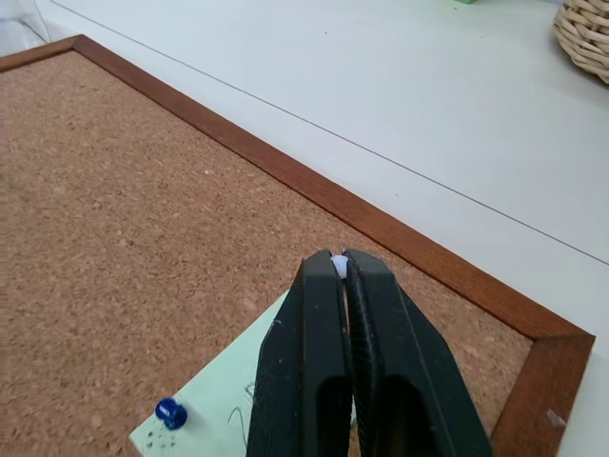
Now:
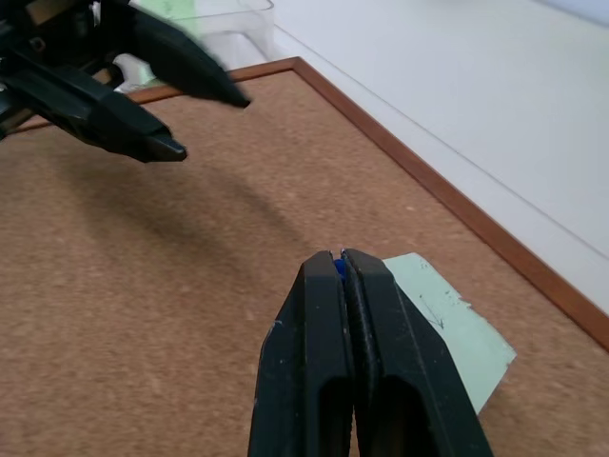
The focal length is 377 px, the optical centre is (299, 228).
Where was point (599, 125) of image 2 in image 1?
[408, 53]
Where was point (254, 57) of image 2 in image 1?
[25, 43]
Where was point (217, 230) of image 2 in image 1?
out of view
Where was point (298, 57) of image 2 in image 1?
[81, 35]
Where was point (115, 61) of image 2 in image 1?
out of view
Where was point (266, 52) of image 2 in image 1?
[41, 35]
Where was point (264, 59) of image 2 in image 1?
[40, 44]
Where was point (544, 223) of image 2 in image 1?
[360, 156]
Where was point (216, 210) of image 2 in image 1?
out of view
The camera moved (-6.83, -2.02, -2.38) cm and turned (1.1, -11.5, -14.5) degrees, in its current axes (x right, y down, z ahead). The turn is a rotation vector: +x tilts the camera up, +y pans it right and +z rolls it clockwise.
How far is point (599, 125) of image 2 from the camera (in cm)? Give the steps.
Same point in image 1: (408, 53)
Lens distortion: small
Corrected for the turn = (408, 53) rotated by (-1.1, 11.5, 14.5) degrees = (539, 91)
Parallax in x = 539 - 599 = -60 px
Pixels from centre = 539 - 299 = 240 px
Depth = (focal length · move right - pixels from centre · move ahead) / parallax = (377 · (-6.83) - 240 · (-2.38)) / (-60) = (-2574.91 - (-571.2)) / (-60) = -2003.71 / (-60) = 33.4 cm
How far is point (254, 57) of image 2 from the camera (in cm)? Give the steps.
Same point in image 1: (25, 43)
Lens distortion: small
Corrected for the turn = (25, 43) rotated by (-1.1, 11.5, 14.5) degrees = (174, 23)
Parallax in x = 174 - 254 = -80 px
Pixels from centre = 174 - 299 = -125 px
Depth = (focal length · move right - pixels from centre · move ahead) / parallax = (377 · (-6.83) - (-125) · (-2.38)) / (-80) = (-2574.91 - 297.5) / (-80) = -2872.41 / (-80) = 35.9 cm
